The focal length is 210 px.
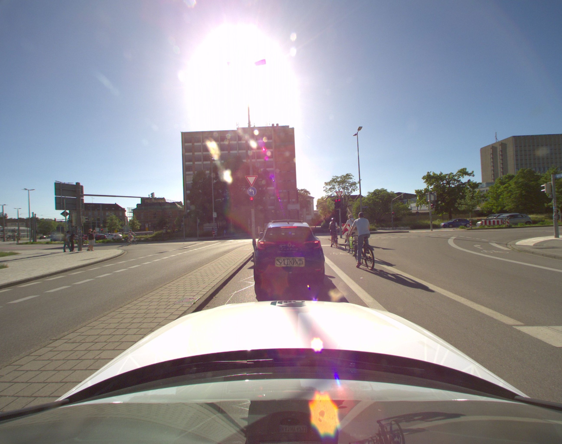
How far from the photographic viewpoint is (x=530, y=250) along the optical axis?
29.0 feet

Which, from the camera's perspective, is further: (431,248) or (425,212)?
(425,212)

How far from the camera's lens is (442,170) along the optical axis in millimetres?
44266

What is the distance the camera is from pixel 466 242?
12429mm

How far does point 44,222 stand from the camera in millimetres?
54891

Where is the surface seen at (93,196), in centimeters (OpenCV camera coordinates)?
(-1854, -230, 2037)

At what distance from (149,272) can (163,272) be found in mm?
636

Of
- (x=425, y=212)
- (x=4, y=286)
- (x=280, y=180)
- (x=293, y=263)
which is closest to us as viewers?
(x=293, y=263)

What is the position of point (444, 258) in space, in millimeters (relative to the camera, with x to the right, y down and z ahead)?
(6155, 1450, 8123)

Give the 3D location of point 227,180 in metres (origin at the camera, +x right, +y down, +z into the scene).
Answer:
(-13.71, -9.62, 50.26)

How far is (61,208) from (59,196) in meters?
1.01

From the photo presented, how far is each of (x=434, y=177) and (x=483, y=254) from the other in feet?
147

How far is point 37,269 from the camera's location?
9102mm

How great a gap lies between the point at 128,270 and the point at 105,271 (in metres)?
0.93

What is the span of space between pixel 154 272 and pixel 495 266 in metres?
11.0

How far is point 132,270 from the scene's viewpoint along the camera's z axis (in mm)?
7757

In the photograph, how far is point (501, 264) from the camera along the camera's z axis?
22.6 ft

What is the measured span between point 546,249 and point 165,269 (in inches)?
595

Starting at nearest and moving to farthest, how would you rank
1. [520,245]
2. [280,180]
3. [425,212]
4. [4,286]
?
[4,286], [520,245], [425,212], [280,180]

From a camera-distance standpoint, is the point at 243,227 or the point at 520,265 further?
the point at 243,227

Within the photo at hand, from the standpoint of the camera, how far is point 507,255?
8428 mm

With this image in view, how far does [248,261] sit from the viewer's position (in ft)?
27.3

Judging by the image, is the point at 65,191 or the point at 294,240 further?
the point at 65,191
